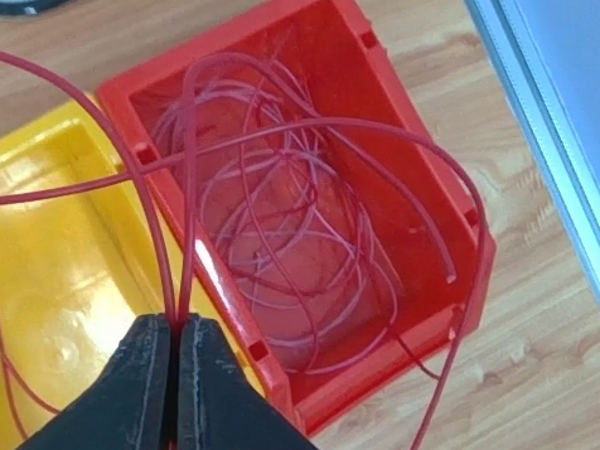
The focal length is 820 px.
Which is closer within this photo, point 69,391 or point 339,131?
point 69,391

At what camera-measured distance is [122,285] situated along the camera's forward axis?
1.258 ft

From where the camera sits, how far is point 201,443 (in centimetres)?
8.8

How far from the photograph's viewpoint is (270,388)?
32.3 centimetres

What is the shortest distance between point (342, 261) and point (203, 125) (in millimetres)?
99

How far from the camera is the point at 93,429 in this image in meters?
0.091

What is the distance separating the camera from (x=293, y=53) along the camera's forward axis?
0.400 metres

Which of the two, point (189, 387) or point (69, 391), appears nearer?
point (189, 387)

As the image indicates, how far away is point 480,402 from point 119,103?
0.825 feet

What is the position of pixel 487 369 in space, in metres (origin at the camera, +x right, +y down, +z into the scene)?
(0.096, 0.077, 0.447)

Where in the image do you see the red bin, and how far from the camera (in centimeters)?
(378,354), 37.9 centimeters

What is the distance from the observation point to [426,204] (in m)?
0.379

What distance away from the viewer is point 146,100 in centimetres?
33.7

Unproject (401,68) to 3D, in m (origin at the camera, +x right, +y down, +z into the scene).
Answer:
(0.052, -0.084, 0.454)

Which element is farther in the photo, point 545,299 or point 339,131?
point 545,299

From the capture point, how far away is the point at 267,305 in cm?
40.3

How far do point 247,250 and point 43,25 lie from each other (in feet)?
0.493

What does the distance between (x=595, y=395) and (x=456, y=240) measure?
157 mm

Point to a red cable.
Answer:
(189, 169)
